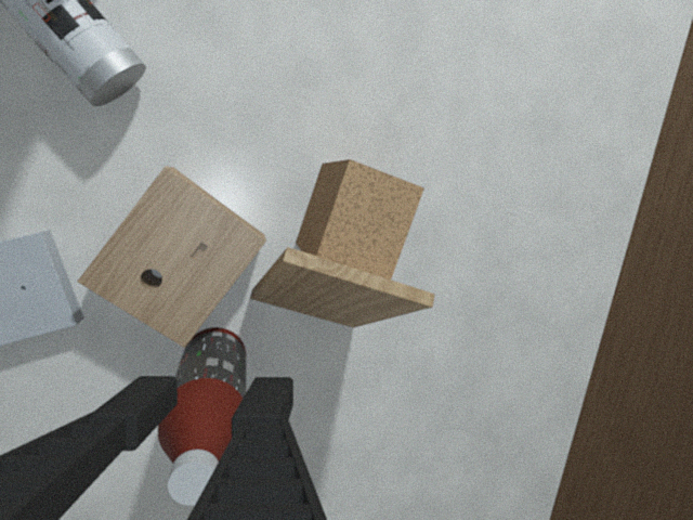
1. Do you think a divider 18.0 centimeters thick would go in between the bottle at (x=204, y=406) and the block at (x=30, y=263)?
No.
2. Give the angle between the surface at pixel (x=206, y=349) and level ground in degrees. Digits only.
90
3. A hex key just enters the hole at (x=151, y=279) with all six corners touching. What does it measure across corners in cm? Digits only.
1.9
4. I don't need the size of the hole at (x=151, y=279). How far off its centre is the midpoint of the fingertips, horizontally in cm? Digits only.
8.4
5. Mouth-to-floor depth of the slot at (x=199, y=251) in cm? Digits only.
0.5
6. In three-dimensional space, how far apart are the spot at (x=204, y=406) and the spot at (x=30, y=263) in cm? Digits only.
22.4
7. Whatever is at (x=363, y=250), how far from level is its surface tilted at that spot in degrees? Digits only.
0
